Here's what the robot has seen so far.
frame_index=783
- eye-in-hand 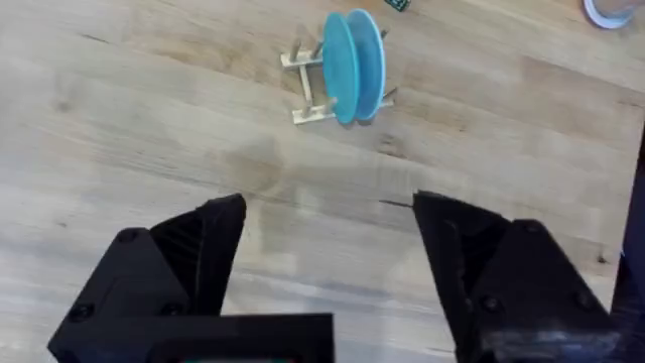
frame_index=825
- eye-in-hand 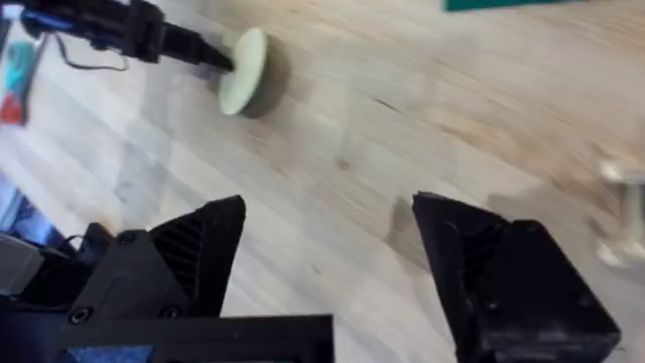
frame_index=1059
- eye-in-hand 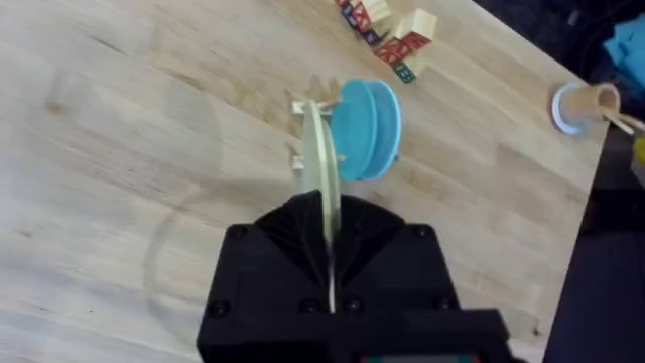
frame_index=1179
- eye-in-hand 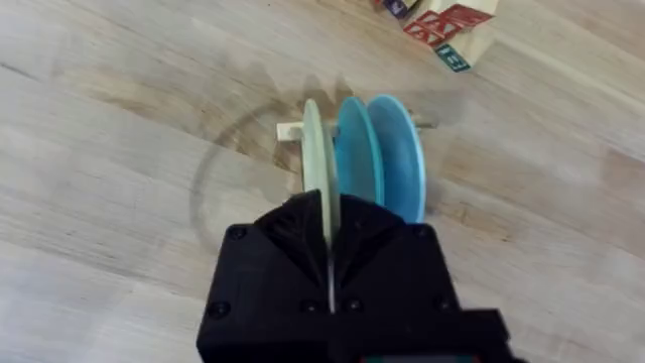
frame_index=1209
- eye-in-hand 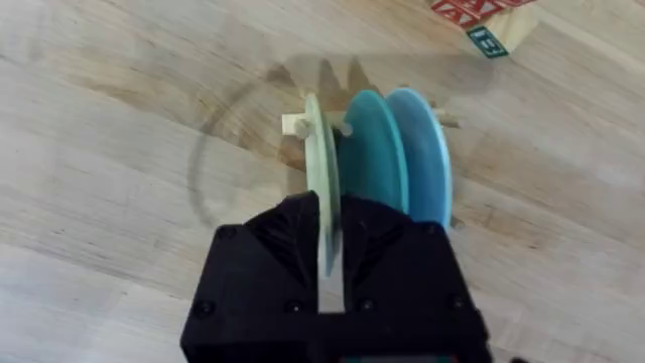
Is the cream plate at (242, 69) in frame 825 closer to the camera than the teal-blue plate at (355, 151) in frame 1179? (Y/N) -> N
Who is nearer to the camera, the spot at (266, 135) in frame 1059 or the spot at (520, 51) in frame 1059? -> the spot at (266, 135) in frame 1059
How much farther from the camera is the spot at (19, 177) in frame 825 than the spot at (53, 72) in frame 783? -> 310 millimetres
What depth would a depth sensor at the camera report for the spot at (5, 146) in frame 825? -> 744 millimetres
